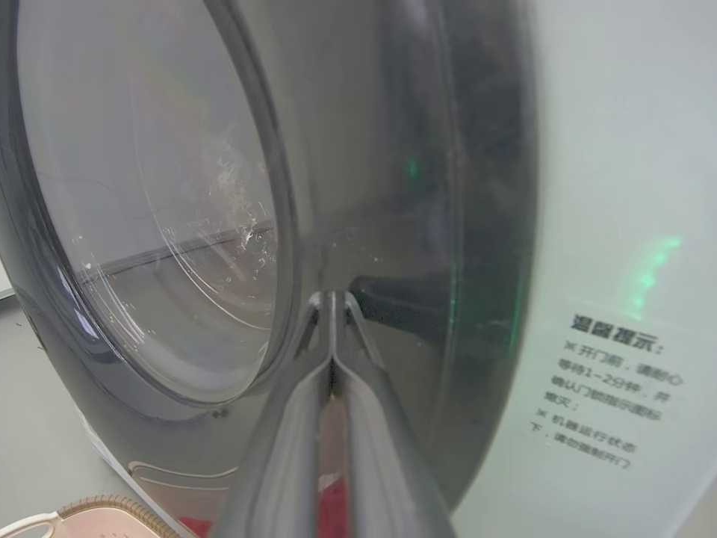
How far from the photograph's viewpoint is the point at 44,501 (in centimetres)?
43.8

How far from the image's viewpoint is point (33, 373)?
2.194ft

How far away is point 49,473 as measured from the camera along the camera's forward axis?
1.568ft

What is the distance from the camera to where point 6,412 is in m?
0.569

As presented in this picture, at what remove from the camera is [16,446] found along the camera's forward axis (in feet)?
1.670

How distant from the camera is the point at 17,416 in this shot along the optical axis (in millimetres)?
563
